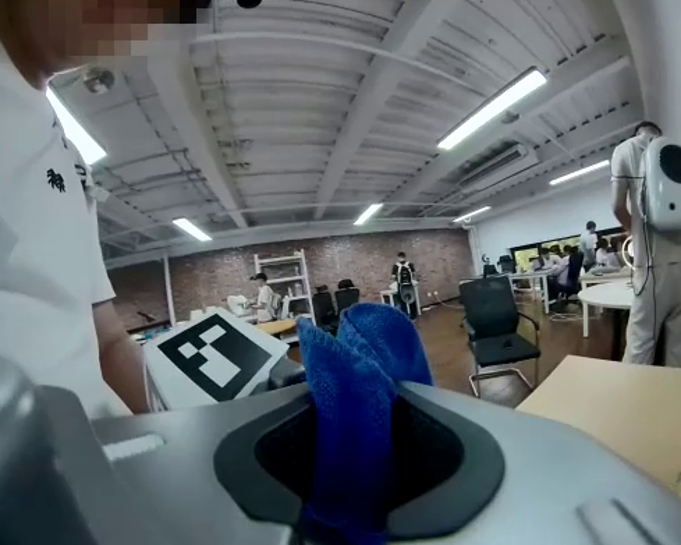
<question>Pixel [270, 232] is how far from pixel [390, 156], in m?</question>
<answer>approximately 2.87 metres</answer>
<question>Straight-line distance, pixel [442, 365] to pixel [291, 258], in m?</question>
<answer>approximately 3.22 metres</answer>
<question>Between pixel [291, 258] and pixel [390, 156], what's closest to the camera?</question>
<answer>pixel [390, 156]</answer>
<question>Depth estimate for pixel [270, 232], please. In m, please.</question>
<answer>approximately 4.45 metres</answer>
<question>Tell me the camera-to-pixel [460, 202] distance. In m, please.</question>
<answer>approximately 4.20 metres</answer>
